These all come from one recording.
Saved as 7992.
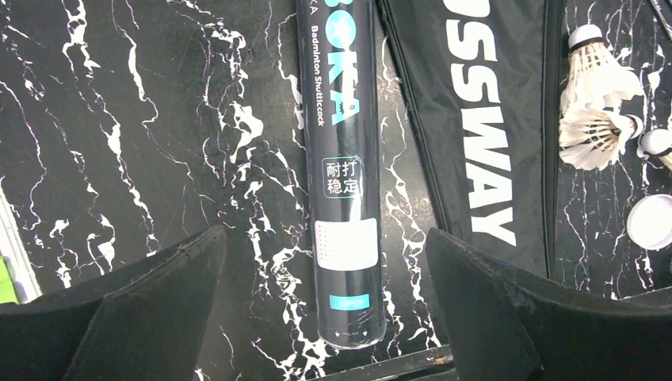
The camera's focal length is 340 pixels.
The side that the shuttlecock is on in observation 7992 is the right.
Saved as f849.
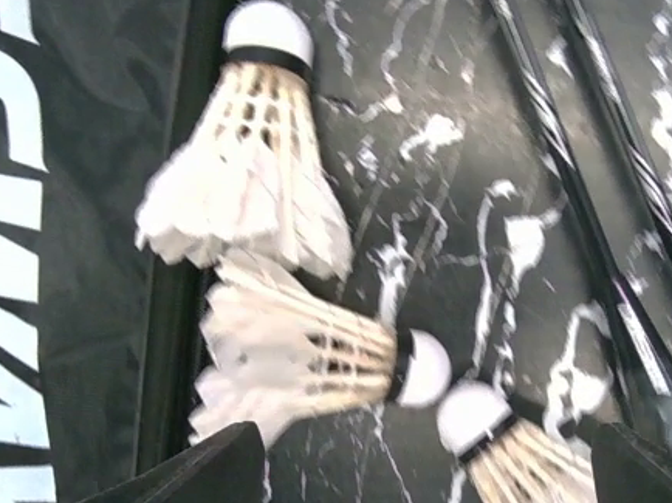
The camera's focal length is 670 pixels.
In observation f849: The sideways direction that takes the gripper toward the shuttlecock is right.
